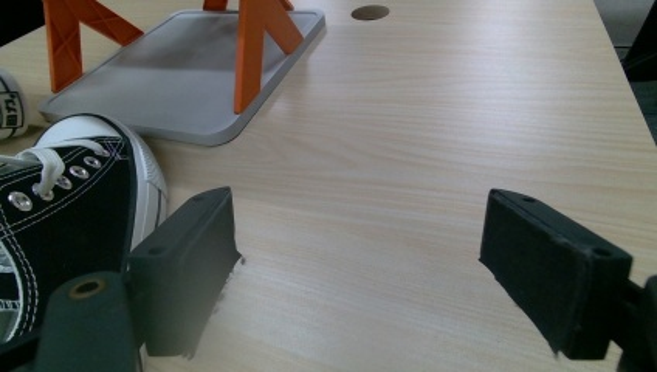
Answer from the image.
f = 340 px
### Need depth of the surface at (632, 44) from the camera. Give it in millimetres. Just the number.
1226

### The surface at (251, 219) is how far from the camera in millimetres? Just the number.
224

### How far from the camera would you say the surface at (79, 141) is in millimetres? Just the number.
212

